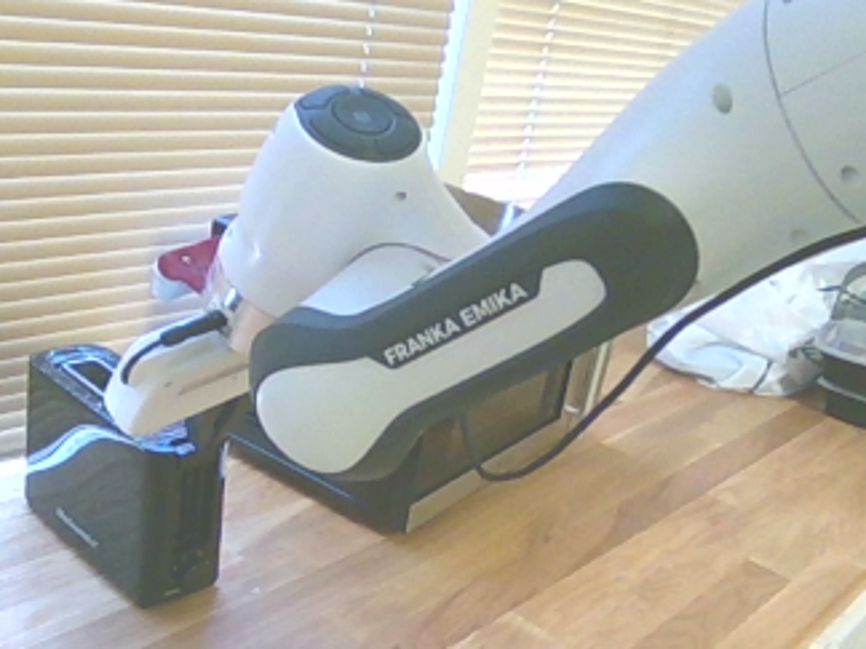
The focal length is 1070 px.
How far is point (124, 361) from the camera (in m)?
0.67
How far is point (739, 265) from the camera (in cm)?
43.3
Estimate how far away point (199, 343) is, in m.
0.67
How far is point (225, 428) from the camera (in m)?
0.82
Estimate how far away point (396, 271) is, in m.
0.57
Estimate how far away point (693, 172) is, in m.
0.42
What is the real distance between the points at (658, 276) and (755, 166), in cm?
5.4
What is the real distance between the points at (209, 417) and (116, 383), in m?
0.10
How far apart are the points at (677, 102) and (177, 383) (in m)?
0.36
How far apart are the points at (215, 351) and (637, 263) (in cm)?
32.4
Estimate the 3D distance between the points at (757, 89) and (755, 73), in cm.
0.6
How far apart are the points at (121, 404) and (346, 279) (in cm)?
19.9
